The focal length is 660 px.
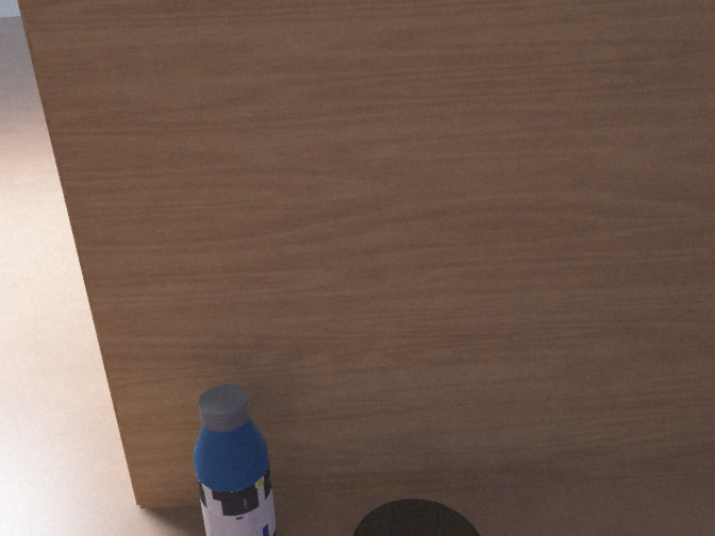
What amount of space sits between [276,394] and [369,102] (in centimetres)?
20.7

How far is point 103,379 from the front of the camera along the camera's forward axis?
0.632 metres

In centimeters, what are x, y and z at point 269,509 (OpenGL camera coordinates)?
(-5.8, -15.9, -42.8)

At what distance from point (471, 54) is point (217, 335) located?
23.0 centimetres

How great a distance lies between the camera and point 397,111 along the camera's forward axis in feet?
1.202

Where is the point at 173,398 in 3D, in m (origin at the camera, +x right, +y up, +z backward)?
(-0.126, -0.089, -0.443)

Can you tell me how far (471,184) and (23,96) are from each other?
1.858 meters

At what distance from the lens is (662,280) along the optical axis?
1.410ft

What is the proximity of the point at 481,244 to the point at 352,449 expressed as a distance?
18.0 cm

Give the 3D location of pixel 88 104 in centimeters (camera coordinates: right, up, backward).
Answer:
(-14.7, 8.9, -35.1)

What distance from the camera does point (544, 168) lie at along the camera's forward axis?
1.276 feet

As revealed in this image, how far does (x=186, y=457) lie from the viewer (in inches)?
18.41

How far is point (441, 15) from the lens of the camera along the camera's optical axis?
0.345 meters

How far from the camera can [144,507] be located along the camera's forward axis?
486 mm

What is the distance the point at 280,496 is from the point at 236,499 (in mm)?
94

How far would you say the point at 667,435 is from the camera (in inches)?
19.31

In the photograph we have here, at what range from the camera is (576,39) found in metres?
0.357

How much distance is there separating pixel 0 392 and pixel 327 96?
467 mm
